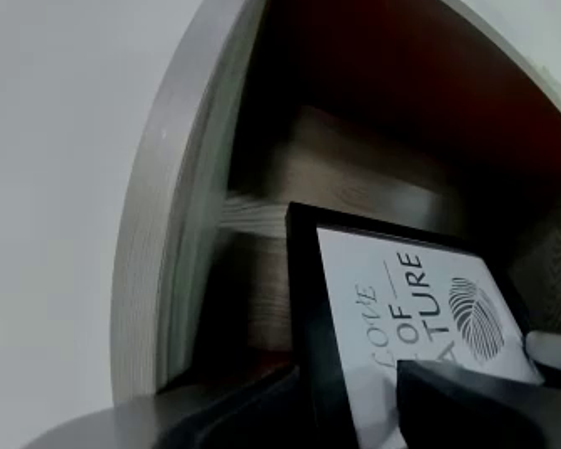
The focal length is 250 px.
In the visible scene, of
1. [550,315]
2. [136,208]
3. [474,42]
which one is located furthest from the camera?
[550,315]

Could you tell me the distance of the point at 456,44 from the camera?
0.296 feet

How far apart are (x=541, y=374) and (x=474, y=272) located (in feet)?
0.335

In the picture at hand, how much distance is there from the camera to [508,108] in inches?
4.39

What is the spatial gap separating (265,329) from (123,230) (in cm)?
15.7

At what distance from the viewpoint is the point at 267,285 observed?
0.626 ft

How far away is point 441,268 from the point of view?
0.123 meters

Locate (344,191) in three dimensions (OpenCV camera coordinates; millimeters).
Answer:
(52, -28, 206)

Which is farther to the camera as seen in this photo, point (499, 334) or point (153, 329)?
point (499, 334)

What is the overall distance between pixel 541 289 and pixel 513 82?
0.689ft

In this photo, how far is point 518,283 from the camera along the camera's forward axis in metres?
0.190

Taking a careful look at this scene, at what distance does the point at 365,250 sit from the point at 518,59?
0.431 ft

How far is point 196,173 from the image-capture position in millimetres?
75

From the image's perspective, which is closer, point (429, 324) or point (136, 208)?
point (136, 208)

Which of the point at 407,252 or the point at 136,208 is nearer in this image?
the point at 136,208

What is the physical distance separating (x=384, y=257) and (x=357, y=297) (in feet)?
0.089

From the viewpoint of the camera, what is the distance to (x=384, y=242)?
0.408 feet

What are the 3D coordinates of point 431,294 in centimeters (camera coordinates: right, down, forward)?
(7.9, 3.7, 11.5)

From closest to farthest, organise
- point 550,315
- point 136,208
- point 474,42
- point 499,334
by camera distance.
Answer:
point 136,208 < point 474,42 < point 499,334 < point 550,315

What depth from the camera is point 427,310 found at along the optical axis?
11.0cm

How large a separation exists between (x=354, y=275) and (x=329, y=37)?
0.426 ft

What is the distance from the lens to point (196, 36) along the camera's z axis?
2.25 inches

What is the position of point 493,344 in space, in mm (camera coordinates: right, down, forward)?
(121, 71, 104)
